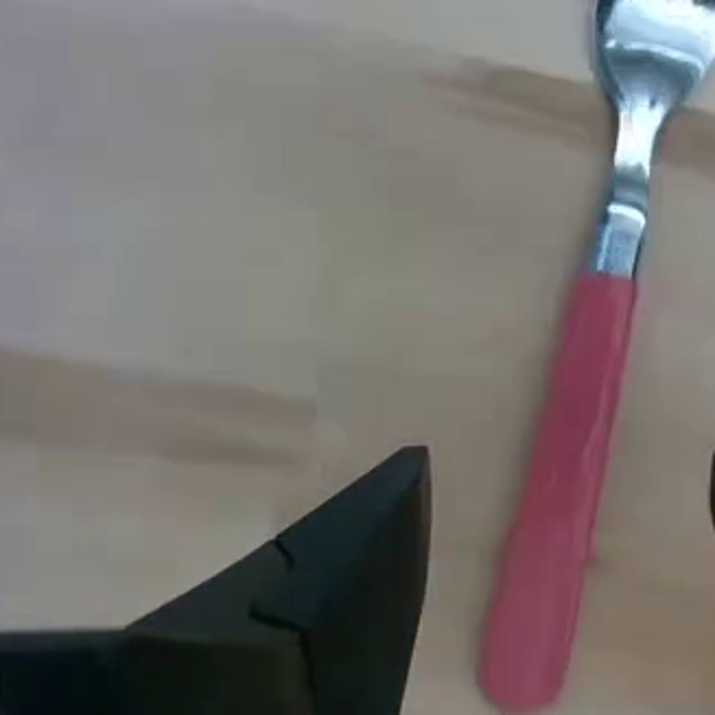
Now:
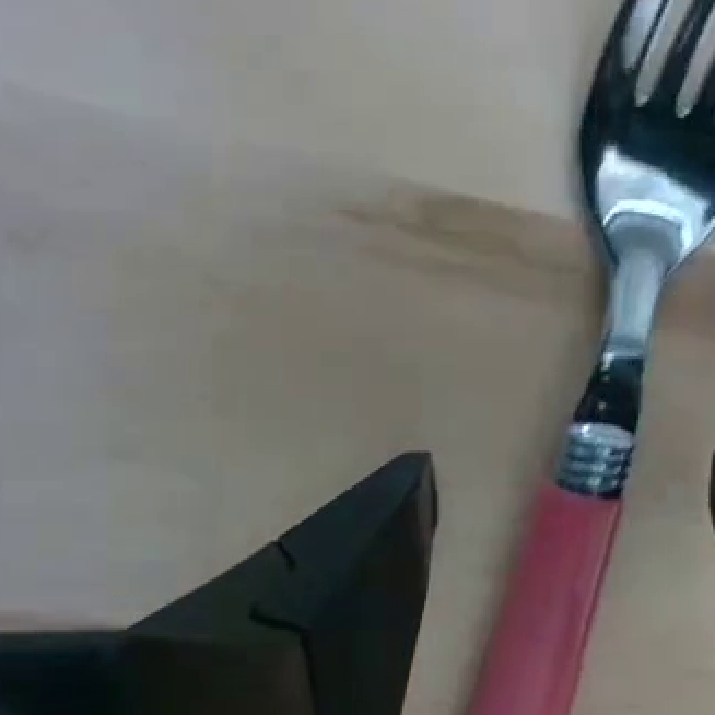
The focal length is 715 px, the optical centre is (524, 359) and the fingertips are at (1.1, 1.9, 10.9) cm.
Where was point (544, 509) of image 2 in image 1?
[578, 293]
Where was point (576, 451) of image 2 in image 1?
[600, 241]
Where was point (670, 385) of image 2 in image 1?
[669, 206]
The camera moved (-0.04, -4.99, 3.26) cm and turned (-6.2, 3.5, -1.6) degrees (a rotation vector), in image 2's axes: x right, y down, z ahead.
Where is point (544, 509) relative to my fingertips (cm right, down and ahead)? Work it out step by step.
In image 1: (578, 293)
Lens distortion: small
Without the rotation = (578, 293) rotated by (6.2, -3.5, 1.6) degrees = (538, 215)
Shift in y = 215 - 509 = -294 px
Pixels from centre = 215 - 359 = -144 px
Depth = (focal length * move down - pixels from centre * move ahead) / shift = (715 * (-4.99) - (-144) * 3.26) / (-294) = (-3567.85 - (-469.44)) / (-294) = -3098.41 / (-294) = 10.5 cm
Right of the camera = (x - centre x) * depth / focal length = (544 - 524) * 10.5 / 715 = 0.3 cm
Down from the camera = (y - centre y) * depth / focal length = (509 - 359) * 10.5 / 715 = 2.2 cm
Offset = (right, down, depth) - fingertips = (0.3, 2.2, 10.5) - (1.1, 1.9, 10.9) = (-0.8, 0.3, -0.4) cm
Would closing now pinch that exact spot? yes
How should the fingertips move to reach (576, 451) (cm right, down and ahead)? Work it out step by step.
In image 1: (600, 241)
Lens distortion: small
Without the rotation = (600, 241) rotated by (6.2, -3.5, 1.6) degrees = (562, 162)
Shift in y = 162 - 451 = -289 px
Pixels from centre = 162 - 359 = -197 px
Depth = (focal length * move down - pixels from centre * move ahead) / shift = (715 * (-4.99) - (-197) * 3.26) / (-289) = (-3567.85 - (-642.22)) / (-289) = -2925.63 / (-289) = 10.1 cm
Right of the camera = (x - centre x) * depth / focal length = (576 - 524) * 10.1 / 715 = 0.7 cm
Down from the camera = (y - centre y) * depth / focal length = (451 - 359) * 10.1 / 715 = 1.3 cm
Offset = (right, down, depth) - fingertips = (0.7, 1.3, 10.1) - (1.1, 1.9, 10.9) = (-0.4, -0.6, -0.8) cm
Would closing now pinch that exact spot? yes
